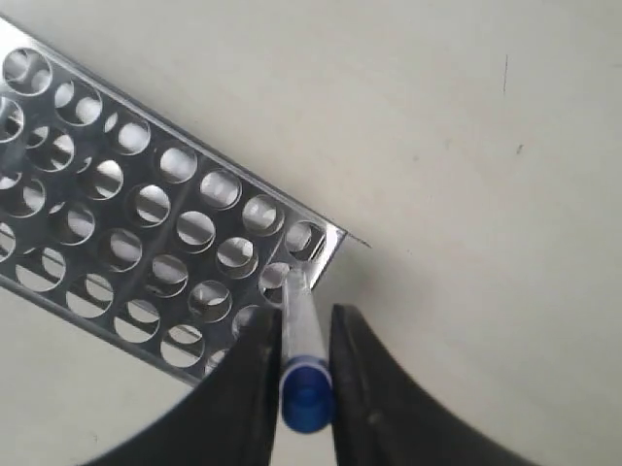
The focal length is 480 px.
Depth reading at point (24, 367)? I need it in cm. Roughly is fine. Don't use digits.
thirty-one centimetres
the depth at point (358, 136)? I need it in cm. Roughly is fine. Don't use digits.
thirty-five centimetres
depth from camera for point (568, 50)
I need it in cm. Roughly is fine. Don't use digits.
thirty-seven centimetres
